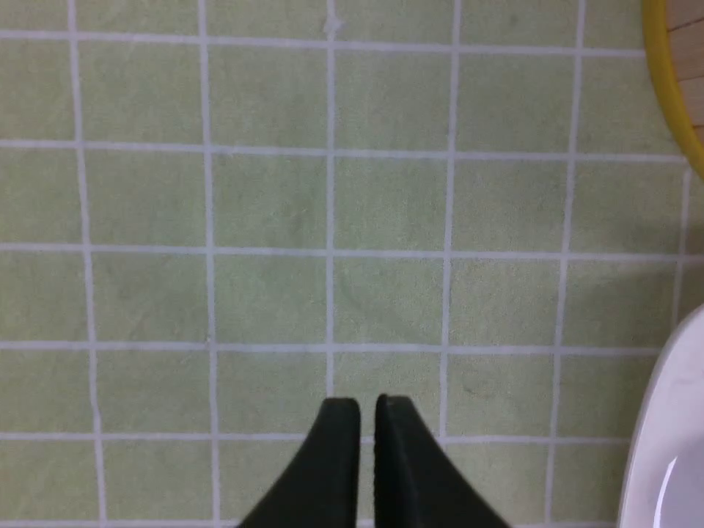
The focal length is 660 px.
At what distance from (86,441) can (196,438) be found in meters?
0.05

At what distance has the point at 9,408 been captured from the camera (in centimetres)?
27.2

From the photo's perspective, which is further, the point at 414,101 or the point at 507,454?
the point at 507,454

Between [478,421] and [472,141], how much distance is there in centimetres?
11.7

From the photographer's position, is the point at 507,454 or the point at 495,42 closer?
the point at 495,42

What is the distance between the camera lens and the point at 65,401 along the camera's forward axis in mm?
272

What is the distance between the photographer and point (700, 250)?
0.28 m

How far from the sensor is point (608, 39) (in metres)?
0.26

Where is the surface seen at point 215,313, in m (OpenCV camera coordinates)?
(-0.056, 0.020, 0.270)

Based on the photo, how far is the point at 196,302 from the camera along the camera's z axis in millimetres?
269

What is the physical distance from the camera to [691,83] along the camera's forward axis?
9.48 inches

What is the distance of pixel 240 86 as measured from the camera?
10.10 inches

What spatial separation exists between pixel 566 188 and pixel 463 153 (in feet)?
0.15

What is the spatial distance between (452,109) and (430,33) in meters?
0.03

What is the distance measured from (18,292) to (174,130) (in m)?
0.09

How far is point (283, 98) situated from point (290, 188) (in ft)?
0.11

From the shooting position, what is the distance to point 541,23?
0.847ft

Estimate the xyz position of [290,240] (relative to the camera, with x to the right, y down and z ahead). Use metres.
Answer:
(-0.025, -0.010, 0.266)

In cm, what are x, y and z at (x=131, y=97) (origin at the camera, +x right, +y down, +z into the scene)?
(-8.5, -6.4, 25.5)

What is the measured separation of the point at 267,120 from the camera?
25.9 cm
